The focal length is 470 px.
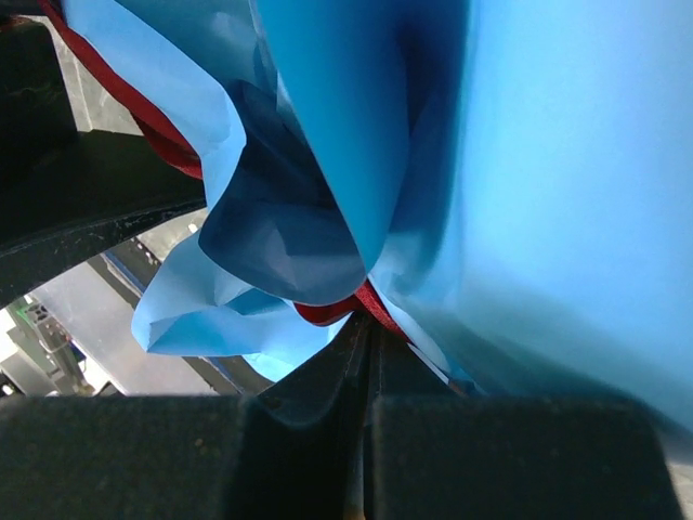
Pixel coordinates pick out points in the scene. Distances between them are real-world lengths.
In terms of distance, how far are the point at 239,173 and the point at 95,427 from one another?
3.44 inches

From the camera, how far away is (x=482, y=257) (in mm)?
85

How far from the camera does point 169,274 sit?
0.600 feet

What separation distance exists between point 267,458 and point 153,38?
0.318 feet

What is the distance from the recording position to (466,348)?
0.100 m

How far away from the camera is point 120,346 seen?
583 millimetres

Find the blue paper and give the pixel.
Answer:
(629, 217)

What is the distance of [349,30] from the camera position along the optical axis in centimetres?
8.2

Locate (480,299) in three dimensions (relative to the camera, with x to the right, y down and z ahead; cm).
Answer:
(2.6, 0.8, 8.9)

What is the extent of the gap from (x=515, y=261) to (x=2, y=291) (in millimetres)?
142

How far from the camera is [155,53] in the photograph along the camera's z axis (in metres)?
0.105

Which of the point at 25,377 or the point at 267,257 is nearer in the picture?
the point at 267,257

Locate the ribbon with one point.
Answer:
[336,312]

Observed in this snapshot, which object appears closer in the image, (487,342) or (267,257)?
(487,342)

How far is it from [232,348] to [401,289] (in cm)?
10.9

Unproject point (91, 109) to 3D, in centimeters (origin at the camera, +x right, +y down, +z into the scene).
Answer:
(-14.1, -8.4, 27.4)

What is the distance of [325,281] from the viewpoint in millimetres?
111

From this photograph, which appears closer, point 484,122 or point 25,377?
point 484,122

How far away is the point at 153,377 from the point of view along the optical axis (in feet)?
1.853
